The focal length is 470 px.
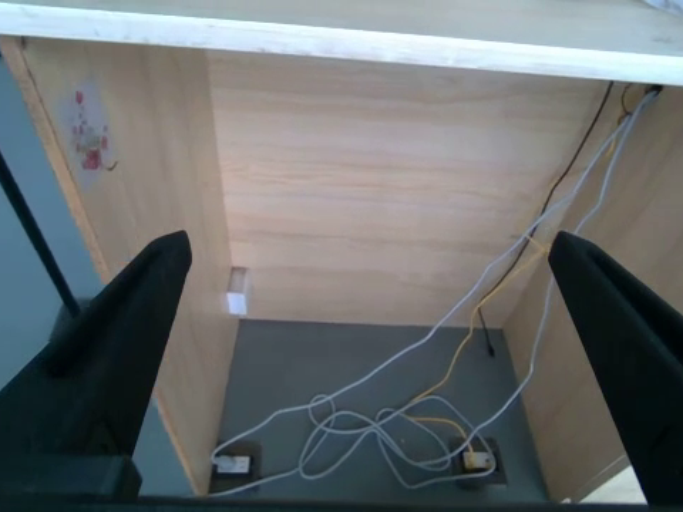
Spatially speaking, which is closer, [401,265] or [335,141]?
[335,141]

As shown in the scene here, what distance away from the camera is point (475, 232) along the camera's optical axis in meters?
1.130

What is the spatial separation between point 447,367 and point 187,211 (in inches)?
33.14

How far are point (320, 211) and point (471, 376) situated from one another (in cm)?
62.0

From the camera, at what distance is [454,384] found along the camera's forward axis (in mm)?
1268

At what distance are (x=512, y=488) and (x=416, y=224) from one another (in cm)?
66.6

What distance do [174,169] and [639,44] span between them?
0.586 metres

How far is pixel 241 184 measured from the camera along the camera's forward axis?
103.1 centimetres

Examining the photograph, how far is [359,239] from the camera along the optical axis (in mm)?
1150

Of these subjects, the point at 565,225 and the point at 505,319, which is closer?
the point at 565,225

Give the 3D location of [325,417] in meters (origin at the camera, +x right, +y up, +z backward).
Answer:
(-0.041, -0.406, -1.190)

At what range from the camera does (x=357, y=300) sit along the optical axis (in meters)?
1.314

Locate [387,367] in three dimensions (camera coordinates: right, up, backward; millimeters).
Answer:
(126, -303, -1286)

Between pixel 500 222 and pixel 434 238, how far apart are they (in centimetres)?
15.4

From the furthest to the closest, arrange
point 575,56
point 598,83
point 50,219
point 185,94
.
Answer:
point 50,219, point 598,83, point 185,94, point 575,56

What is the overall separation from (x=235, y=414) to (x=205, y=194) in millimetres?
583

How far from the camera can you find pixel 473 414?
1219mm

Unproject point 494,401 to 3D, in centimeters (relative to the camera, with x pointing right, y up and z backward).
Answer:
(40.3, -38.4, -124.6)

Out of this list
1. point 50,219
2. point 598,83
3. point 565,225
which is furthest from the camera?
point 50,219

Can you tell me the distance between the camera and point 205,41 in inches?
11.33

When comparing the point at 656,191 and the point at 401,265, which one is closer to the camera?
the point at 656,191

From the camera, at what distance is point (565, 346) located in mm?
1074

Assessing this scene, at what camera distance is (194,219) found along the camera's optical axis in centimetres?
81.9
